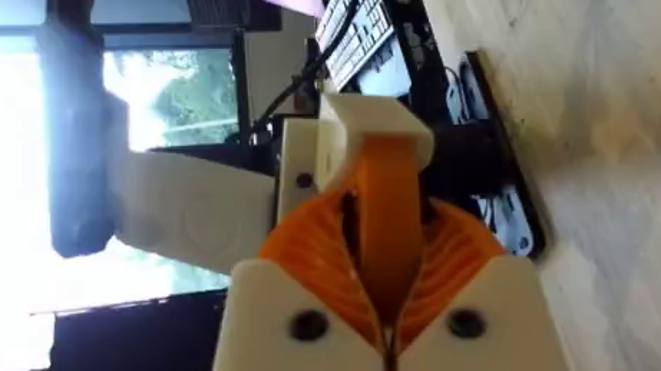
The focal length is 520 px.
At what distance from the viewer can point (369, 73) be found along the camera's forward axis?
920 millimetres

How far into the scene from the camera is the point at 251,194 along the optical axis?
28.1 cm

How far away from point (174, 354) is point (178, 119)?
2065mm

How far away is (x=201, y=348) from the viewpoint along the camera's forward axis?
187.6 centimetres

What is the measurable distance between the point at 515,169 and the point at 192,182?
25.4cm

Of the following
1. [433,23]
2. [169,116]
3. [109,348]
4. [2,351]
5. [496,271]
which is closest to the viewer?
[496,271]

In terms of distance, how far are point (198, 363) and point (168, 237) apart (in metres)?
1.69

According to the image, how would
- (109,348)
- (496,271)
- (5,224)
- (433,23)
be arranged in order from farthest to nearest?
(5,224) > (109,348) > (433,23) > (496,271)

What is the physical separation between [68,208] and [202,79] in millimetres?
3505

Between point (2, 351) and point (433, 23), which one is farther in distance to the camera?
point (2, 351)

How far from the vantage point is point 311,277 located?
0.526 feet

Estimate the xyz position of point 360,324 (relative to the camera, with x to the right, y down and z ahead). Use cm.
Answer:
(0.8, 3.8, 14.4)

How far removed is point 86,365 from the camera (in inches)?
70.59

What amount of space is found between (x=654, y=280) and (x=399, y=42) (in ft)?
1.72

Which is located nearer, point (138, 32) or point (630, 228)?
point (630, 228)

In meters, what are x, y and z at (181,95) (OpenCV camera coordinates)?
(-0.986, -0.603, 3.609)

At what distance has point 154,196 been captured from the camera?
0.961ft

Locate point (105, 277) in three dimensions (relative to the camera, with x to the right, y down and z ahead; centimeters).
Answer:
(-104.8, 43.1, 256.4)

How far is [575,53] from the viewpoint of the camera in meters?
0.33

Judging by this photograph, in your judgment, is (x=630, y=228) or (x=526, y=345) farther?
(x=630, y=228)

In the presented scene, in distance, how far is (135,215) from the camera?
11.66 inches

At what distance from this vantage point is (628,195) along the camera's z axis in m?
0.29

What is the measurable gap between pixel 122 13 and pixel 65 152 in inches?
148.84
